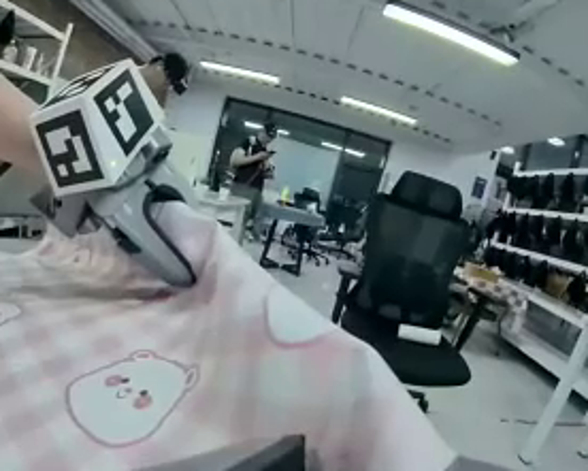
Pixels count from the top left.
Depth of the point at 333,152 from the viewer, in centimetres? The point at 333,152 sits 484 centimetres from the camera.
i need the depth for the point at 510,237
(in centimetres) In this image, the depth of the point at 510,237 is roughly 291 centimetres.
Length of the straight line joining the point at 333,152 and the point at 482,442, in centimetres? The straight-line distance between the point at 333,152 and the point at 482,442 is 431 centimetres.
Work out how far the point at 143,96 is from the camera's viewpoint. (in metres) From the lens, the point at 143,96 is about 0.24 metres away.
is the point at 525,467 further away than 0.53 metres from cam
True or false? True
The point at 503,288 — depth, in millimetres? The distance from the camera to the point at 503,288 is 2290 millimetres.
